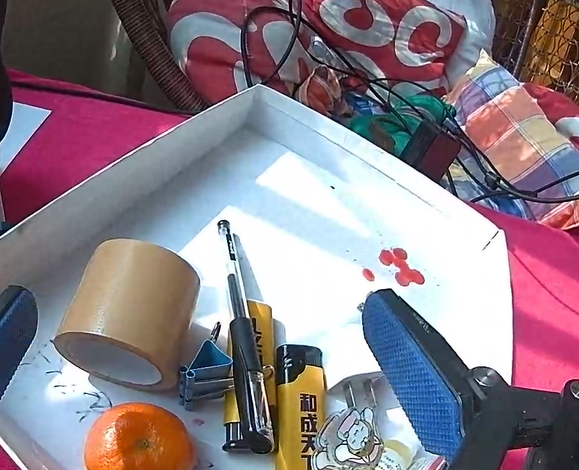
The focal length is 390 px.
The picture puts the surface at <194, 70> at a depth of 32.7 centimeters.
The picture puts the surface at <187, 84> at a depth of 32.7 centimeters.
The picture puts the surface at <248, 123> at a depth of 32.3 centimeters.
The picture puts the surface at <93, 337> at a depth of 12.3 centimeters.
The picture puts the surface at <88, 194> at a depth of 17.7 centimeters.
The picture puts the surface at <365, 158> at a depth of 31.7 centimeters.
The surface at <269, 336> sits 19.0 centimeters from the camera.
